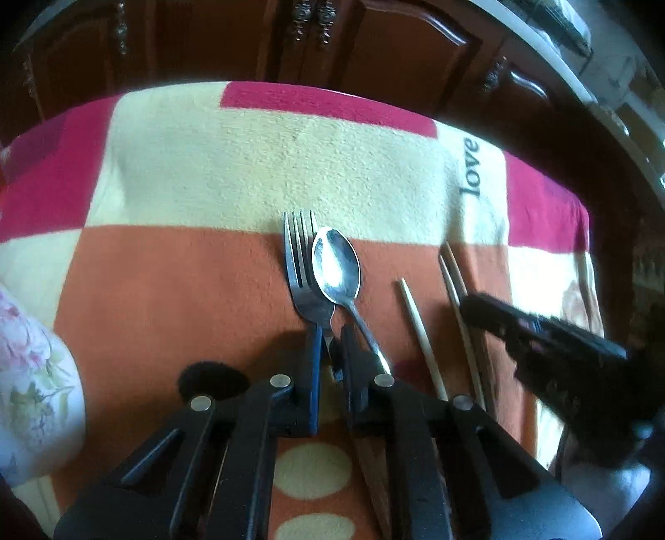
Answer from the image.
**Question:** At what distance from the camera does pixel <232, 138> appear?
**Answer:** around 14.0 cm

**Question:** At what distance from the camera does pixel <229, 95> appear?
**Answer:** around 13.5 cm

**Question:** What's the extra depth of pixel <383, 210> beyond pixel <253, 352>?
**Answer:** around 4.5 cm

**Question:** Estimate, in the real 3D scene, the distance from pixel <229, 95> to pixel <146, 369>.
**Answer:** around 17.6 cm

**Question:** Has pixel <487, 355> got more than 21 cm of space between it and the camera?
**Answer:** no

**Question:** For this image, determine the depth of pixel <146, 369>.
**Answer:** around 10.0 cm

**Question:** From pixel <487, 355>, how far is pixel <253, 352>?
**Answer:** around 14.9 cm

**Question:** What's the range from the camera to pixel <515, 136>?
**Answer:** around 51.6 cm

